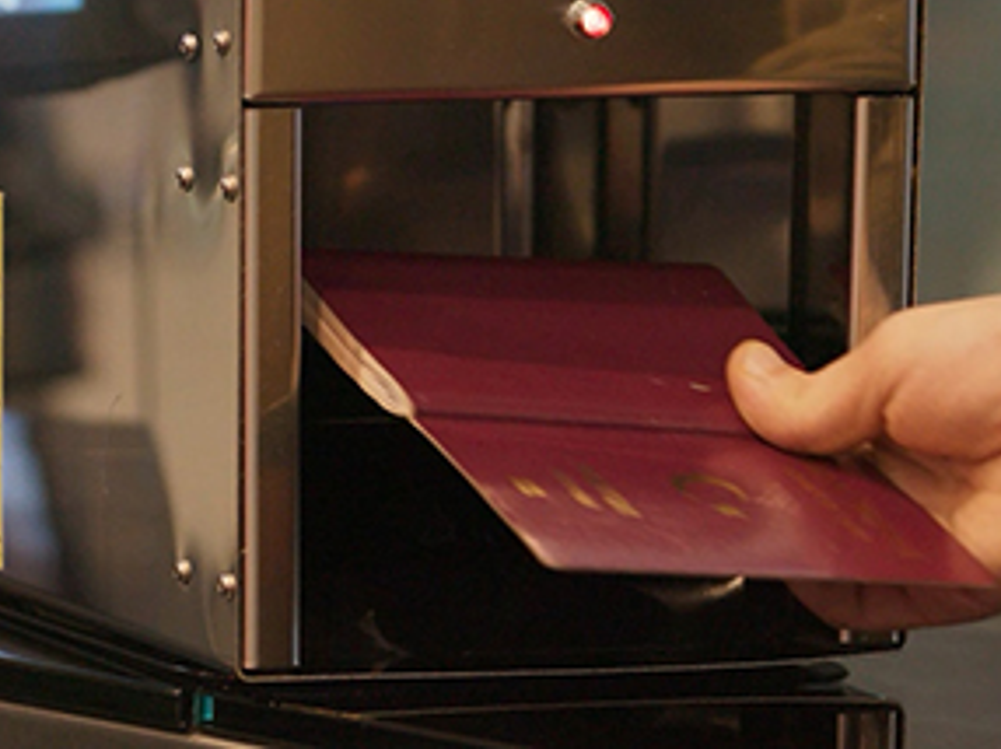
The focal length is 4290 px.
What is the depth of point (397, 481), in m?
1.16
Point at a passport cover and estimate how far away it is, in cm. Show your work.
Location: (614, 421)
Edges: (306, 267), (992, 582)
Size in the image = sqrt((992 - 306)^2 + (582 - 267)^2) = 755 px
True size ≈ 18.9 cm
Depth = focal length * true size / size in the image = 4290 * 18.9 / 755 = 107.4 cm
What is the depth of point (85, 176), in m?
1.16
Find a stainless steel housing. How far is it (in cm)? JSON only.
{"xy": [376, 33], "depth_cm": 106.7}
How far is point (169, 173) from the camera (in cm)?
110.8
